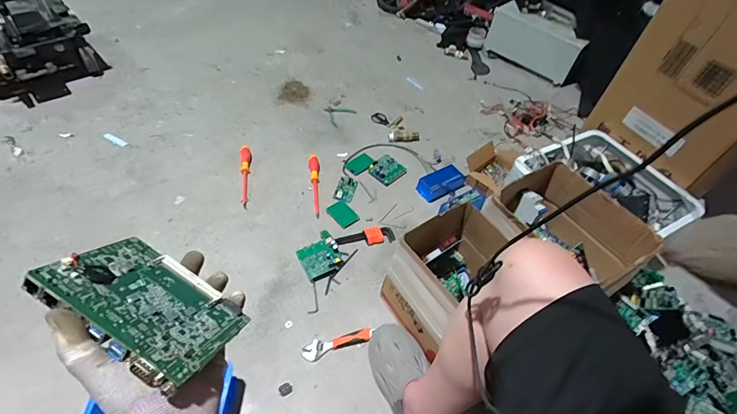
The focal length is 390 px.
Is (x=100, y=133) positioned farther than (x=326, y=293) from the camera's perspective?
Yes

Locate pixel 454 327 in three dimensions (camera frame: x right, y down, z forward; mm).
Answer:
(140, 195, 635)

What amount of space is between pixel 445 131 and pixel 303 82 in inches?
23.55

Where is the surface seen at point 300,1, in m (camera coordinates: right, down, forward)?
(-0.333, -1.007, 1.923)

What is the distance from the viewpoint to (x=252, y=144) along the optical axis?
1.337m

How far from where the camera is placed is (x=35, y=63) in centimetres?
133.4

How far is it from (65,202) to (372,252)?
88.5cm

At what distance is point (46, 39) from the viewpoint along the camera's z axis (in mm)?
1341

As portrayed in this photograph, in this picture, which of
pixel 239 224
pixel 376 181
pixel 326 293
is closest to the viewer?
pixel 326 293

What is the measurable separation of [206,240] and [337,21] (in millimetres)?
1277

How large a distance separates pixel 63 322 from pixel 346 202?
3.134 feet

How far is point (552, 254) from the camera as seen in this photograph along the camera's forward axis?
1.780 ft

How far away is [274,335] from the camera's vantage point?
0.945 meters

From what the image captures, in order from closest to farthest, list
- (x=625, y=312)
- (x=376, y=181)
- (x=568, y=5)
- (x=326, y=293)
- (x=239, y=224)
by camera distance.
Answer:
(x=625, y=312) < (x=326, y=293) < (x=239, y=224) < (x=376, y=181) < (x=568, y=5)

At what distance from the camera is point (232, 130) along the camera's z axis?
1377mm

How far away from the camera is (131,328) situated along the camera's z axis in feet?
0.996

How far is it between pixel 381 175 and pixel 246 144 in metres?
0.474

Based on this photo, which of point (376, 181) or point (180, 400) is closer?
point (180, 400)

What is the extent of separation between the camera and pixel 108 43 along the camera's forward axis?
1601mm

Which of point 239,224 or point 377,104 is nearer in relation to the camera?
point 239,224

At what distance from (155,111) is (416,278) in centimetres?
115.2

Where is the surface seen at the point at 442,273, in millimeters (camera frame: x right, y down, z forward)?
(191, 172, 1005)

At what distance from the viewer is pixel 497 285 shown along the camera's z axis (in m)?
0.554
